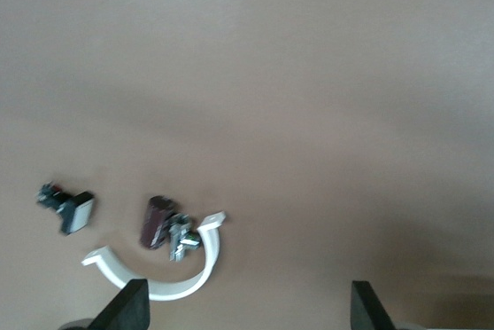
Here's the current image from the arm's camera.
fingers to the small white-faced switch @ <73, 210> how far
Report lengths in centimetres.
=> Approximately 32.9 cm
is the gripper right of the white C-shaped clamp @ <179, 291>
True or false?
=> True
Identify whether the metal screw @ <181, 238> is left or right of the gripper in the image.
=> Left
